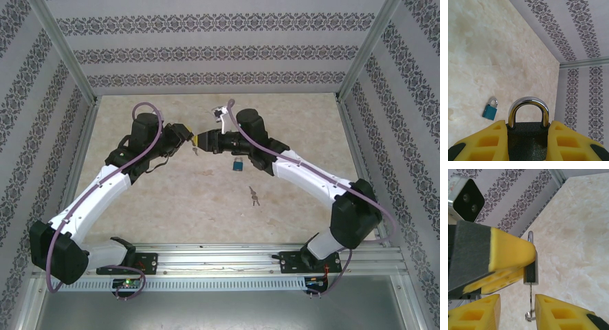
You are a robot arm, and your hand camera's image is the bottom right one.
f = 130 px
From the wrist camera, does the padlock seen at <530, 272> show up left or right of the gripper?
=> right
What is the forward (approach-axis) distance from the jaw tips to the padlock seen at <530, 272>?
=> 1.9 cm
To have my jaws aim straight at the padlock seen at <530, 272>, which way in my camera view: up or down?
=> up
